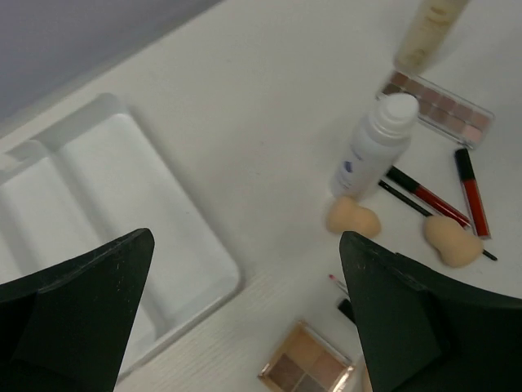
The white ridged tray at (x=87, y=181) is the target; the vertical direction the brown palette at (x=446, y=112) needs to travel in the image is down.
depth from camera, the white bottle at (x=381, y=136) vs the dark red gloss tube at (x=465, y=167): closer
Left/right direction to push the white ridged tray at (x=87, y=181) to the brown palette: right.
To reach the dark red gloss tube, the white ridged tray at (x=87, y=181) would have to move horizontally in the image, toward the right.
Compared with the jaws, the white bottle is further to the right in the image.
